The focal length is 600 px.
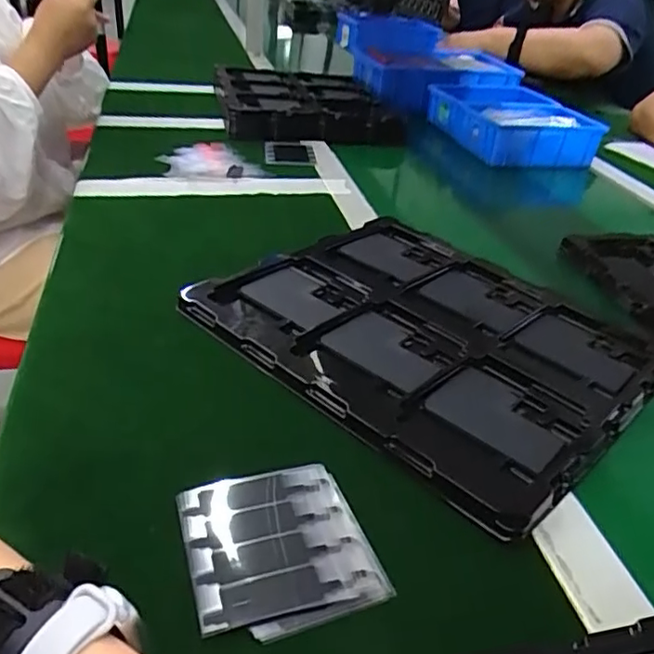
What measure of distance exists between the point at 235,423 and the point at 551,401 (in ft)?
0.755

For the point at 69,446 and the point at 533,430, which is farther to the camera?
the point at 533,430

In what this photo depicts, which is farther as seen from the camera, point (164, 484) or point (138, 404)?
point (138, 404)

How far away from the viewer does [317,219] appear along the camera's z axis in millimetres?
679

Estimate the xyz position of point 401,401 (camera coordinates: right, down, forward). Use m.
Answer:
(0.052, 0.052, 0.421)

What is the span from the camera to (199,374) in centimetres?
44.0

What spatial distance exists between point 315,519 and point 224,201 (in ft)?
1.539

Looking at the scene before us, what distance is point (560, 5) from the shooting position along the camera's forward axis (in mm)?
1743

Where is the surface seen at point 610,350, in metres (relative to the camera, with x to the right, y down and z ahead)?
(0.245, 0.020, 0.523)

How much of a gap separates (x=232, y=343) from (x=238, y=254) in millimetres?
261

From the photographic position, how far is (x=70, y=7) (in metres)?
0.789

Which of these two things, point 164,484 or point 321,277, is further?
point 321,277

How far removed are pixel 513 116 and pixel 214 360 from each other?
824mm

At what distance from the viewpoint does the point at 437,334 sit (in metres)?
0.501

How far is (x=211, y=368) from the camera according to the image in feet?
1.459

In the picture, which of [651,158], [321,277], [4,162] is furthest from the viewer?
[651,158]

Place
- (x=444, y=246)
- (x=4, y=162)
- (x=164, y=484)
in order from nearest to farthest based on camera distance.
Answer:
(x=164, y=484), (x=444, y=246), (x=4, y=162)

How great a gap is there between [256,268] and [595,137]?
730 millimetres

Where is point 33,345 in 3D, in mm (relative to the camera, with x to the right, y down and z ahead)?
(-216, 13, 445)

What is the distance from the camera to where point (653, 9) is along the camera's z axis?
5.624 feet

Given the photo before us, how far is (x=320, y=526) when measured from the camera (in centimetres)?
33.3

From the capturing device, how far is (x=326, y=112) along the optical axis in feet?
2.988

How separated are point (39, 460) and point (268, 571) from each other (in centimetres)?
15.7
